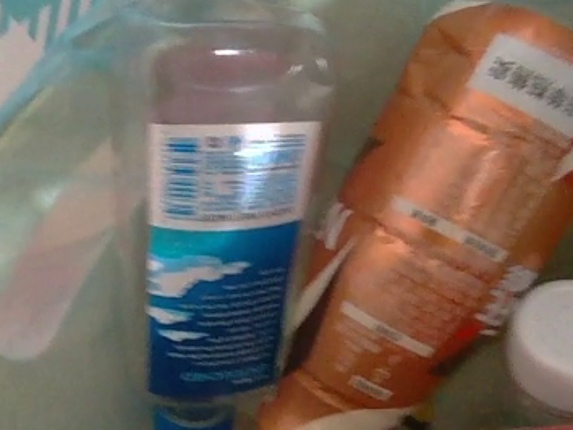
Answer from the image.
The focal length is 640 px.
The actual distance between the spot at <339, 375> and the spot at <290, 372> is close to 1.8 cm.
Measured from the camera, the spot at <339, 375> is 18.7 cm away.
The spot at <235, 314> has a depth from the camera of 19.1 cm.
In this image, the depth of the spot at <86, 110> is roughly 19.7 cm.
